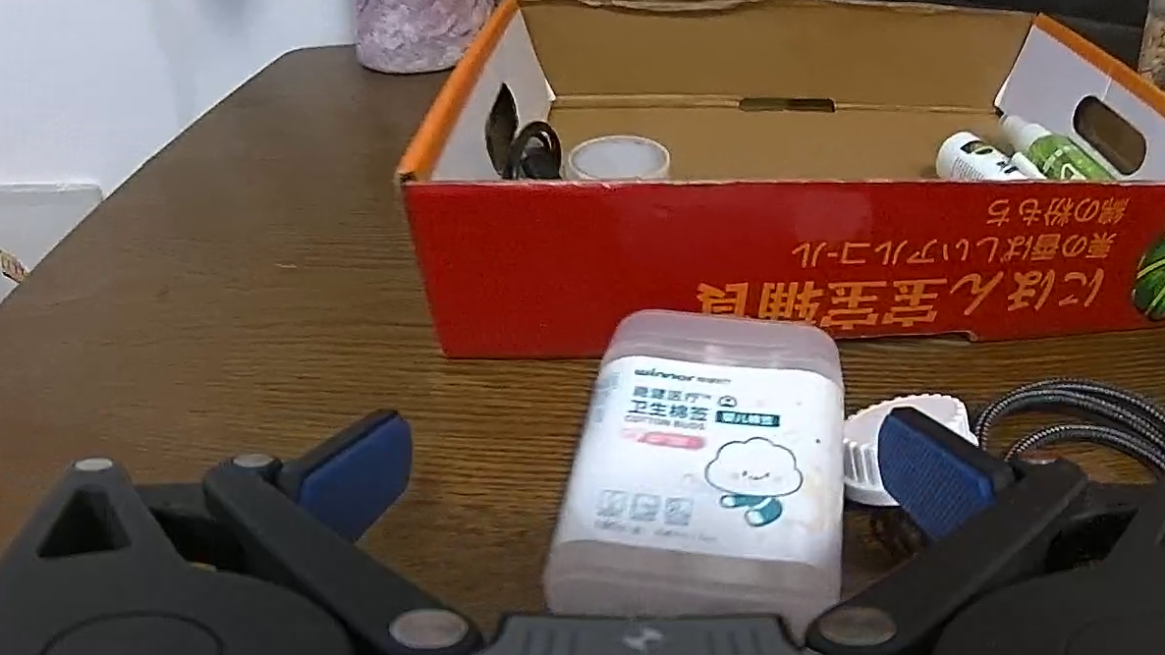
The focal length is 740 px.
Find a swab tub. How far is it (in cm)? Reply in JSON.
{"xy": [705, 468], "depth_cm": 15.9}
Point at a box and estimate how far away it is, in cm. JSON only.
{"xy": [831, 256], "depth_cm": 23.0}
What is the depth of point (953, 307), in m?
0.245
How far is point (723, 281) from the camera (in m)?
0.234
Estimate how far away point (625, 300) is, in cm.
23.7
